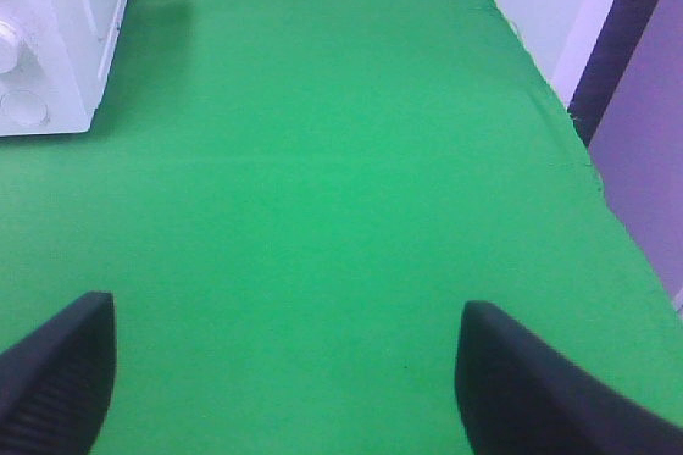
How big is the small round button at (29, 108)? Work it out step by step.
Real span ~ 3.5 cm
Opposite edges: (1, 108), (46, 108)
Span in pixels = 46 - 1 = 45 px
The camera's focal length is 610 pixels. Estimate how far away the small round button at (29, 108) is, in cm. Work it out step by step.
Distance = focal length * real span / span in pixels = 610 * 3.5 / 45 = 47.4 cm
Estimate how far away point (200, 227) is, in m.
0.462
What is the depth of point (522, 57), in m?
0.613
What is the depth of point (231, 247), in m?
0.448
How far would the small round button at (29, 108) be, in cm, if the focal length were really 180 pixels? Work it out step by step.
Distance = focal length * real span / span in pixels = 180 * 3.5 / 45 = 14.0 cm
